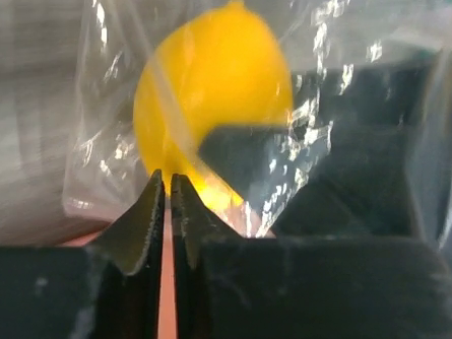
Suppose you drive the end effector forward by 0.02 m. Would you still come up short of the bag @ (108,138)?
Yes.
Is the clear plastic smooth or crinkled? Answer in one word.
Crinkled
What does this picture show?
A close view past a dark gripper shows a rounded yellow object and something black among shiny clear plastic, over a grey surface.
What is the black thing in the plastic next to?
It is next to the rounded yellow object.
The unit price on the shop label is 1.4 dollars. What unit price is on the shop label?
1.4 dollars
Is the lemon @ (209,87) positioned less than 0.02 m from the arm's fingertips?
No.
